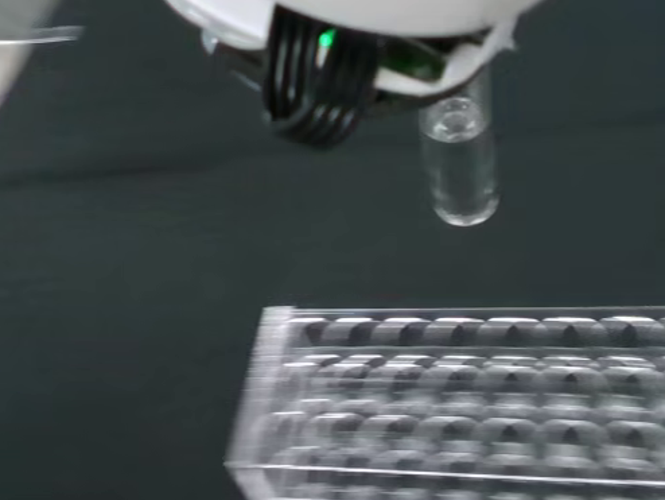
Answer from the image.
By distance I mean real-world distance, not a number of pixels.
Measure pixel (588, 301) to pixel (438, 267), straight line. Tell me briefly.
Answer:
About 8.5 centimeters, straight-line.
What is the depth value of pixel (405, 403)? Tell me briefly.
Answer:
Depth: 42.1 centimeters.
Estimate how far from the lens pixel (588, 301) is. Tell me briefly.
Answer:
44.7 centimeters from the camera.
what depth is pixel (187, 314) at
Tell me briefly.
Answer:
49.9 centimeters from the camera.
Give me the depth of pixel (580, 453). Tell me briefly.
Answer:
Roughly 39.0 centimeters.
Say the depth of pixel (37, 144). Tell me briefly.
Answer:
Around 63.8 centimeters.
